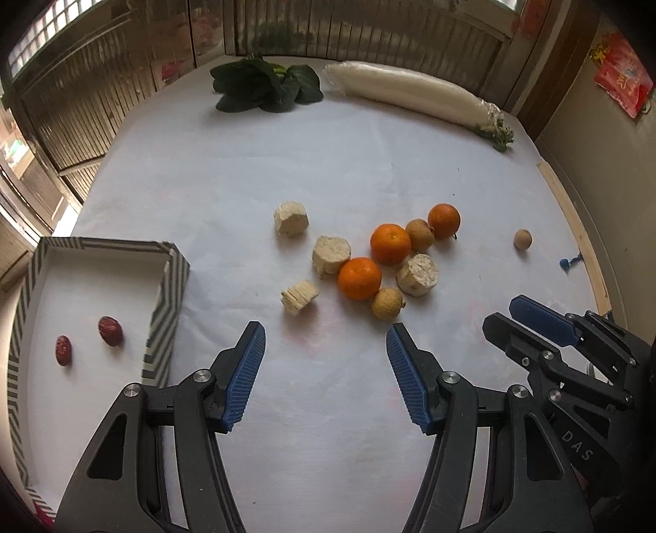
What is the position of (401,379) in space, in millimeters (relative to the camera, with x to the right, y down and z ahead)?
(32, 47, 95)

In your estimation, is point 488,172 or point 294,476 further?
point 488,172

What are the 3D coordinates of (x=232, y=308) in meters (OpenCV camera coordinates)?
(-0.069, 0.030, 0.179)

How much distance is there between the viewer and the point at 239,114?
0.957 ft

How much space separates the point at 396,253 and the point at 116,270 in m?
0.249

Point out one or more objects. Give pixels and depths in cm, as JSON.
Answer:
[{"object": "striped box", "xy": [164, 312], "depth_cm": 14.7}, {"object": "table", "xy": [205, 176], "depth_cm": 23.5}, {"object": "white radish", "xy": [406, 92], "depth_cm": 30.2}]

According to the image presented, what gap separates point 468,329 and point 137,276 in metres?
0.289

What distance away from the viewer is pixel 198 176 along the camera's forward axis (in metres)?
0.235

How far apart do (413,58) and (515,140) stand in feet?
0.950

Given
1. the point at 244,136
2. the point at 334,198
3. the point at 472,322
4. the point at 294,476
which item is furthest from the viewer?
the point at 244,136

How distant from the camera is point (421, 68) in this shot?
1.367 feet

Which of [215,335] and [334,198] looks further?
[334,198]

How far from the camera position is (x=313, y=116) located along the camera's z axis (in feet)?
0.974

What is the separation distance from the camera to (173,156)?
0.248 metres

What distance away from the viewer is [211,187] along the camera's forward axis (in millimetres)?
228

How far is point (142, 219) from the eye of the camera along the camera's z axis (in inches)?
8.10

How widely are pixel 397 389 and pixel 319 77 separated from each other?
0.457m

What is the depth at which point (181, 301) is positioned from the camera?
0.175m
